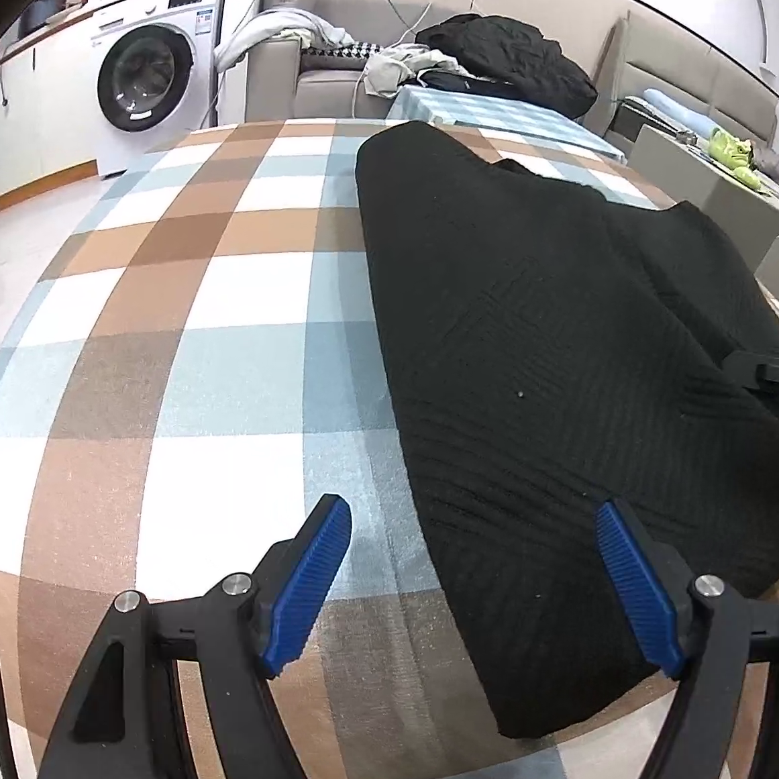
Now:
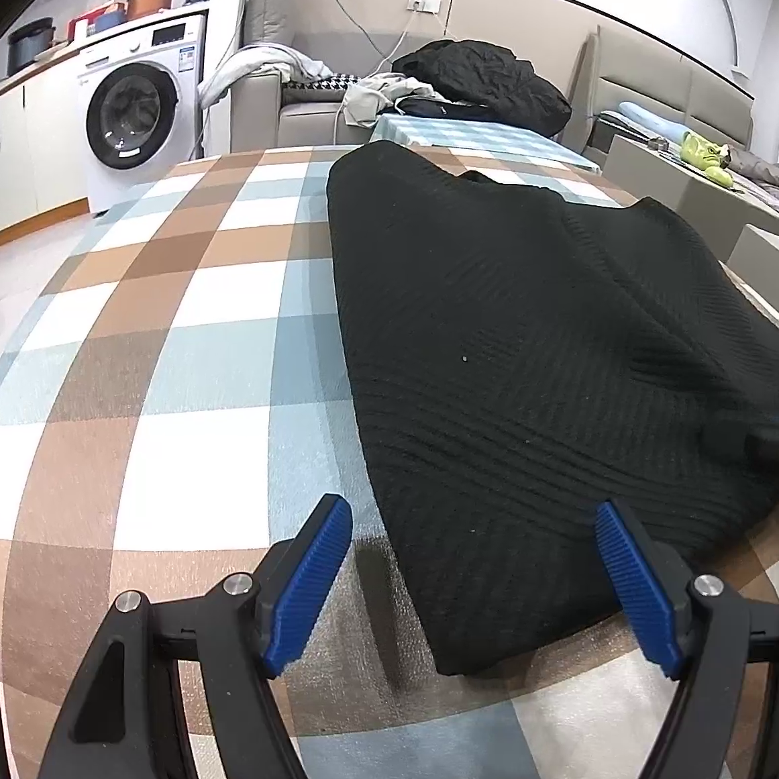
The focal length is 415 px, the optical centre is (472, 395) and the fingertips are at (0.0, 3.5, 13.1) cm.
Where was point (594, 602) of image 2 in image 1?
[626, 647]
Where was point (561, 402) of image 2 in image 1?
[613, 446]
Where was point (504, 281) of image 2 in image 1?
[554, 297]
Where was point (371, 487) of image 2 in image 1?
[423, 540]
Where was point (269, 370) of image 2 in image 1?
[299, 389]
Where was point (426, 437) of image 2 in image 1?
[485, 492]
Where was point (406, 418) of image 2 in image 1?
[462, 469]
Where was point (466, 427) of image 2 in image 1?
[525, 478]
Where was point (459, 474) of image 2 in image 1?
[518, 532]
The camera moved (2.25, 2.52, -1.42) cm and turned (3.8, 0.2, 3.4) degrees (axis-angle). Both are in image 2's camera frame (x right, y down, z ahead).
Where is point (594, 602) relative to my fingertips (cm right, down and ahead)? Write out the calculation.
Match in image 1: (626, 647)
Lens distortion: too large to triangulate
Estimated depth ≈ 12.0 cm
Right of the camera ≈ 4.0 cm
Down from the camera ≈ 6.9 cm
From the fingertips = (right, down, depth) − fingertips = (4.0, 6.9, 12.0) − (0.0, 3.5, 13.1) = (4.0, 3.4, -1.1) cm
Between the fingers? no
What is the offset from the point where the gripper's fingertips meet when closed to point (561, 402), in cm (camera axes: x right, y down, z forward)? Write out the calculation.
Match in image 1: (613, 446)
Lens distortion: small
Without the rotation = (613, 446) rotated by (-3.8, -0.2, -3.4) degrees = (616, 466)
Shift in y = 466 − 402 = 64 px
Pixels from centre = 466 − 395 = 71 px
Depth = (focal length × move down − pixels from centre × move ahead) ÷ shift = (415 × 2.52 − 71 × (-1.42)) ÷ 64 = (1045.8 − (-100.82)) ÷ 64 = 1146.62 ÷ 64 = 17.9 cm
Right of the camera = (x − centre x) × depth ÷ focal length = (561 − 472) × 17.9 ÷ 415 = 3.8 cm
Down from the camera = (y − centre y) × depth ÷ focal length = (402 − 395) × 17.9 ÷ 415 = 0.3 cm
From the fingertips = (right, down, depth) − fingertips = (3.8, 0.3, 17.9) − (0.0, 3.5, 13.1) = (3.8, -3.2, 4.8) cm
Between the fingers? no
